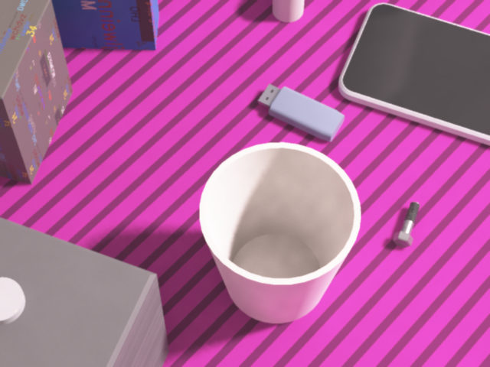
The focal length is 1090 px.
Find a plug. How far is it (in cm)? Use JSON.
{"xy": [302, 112], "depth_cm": 65.0}
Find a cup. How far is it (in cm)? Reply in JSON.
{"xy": [279, 227], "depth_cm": 61.0}
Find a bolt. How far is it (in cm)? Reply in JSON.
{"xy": [407, 226], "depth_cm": 61.3}
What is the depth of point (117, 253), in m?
0.613
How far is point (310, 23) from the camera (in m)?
0.694
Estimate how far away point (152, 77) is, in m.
0.673
